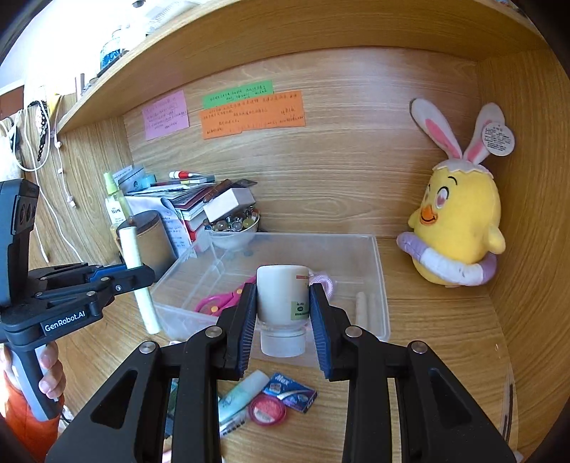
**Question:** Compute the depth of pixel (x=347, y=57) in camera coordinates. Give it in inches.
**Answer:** Around 9.9 inches.

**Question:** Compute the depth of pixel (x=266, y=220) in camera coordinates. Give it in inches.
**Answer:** Around 17.9 inches.

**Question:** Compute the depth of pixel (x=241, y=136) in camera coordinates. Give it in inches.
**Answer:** Around 14.9 inches.

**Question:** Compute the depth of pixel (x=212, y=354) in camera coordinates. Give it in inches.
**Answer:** Around 2.8 inches.

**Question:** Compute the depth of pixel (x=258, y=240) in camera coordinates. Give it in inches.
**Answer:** Around 12.7 inches.

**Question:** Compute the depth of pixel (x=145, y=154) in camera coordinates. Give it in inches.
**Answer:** Around 18.1 inches.

